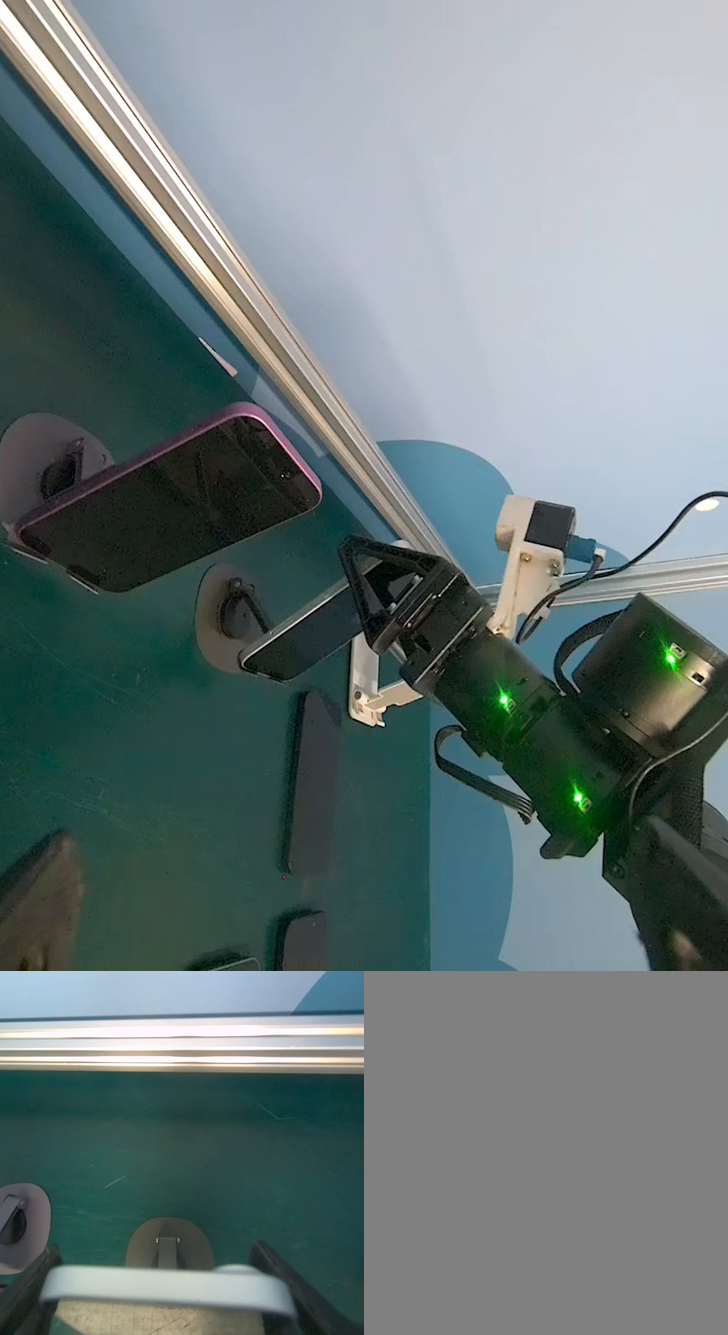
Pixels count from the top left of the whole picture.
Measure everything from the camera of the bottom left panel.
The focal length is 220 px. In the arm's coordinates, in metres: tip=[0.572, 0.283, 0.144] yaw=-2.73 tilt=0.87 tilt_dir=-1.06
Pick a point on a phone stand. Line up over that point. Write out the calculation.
Phone stand: pixel (170, 1241)
Going straight down, the gripper lands at: (149, 1254)
Gap right in the image ~ 0.005 m
Gap up in the image ~ -0.001 m
Image right, in the arm's axes = (cos(yaw), sin(yaw)) = (cos(-2.73), sin(-2.73)) = (-0.916, -0.400)
Image up, in the arm's axes = (-sin(yaw), cos(yaw)) = (0.400, -0.916)
Move = gap right * image right + gap up * image up = 0.005 * (-0.916, -0.400) + (-0.001) * (0.400, -0.916) = (-0.005, -0.001) m
Target = tip + move = (0.572, 0.283) + (-0.005, -0.001) = (0.567, 0.282) m
Distance to move = sqrt((-0.005)**2 + (-0.001)**2) = 0.005 m
Lined up already (within 0.02 m)? 0.005 < 0.02, so yes
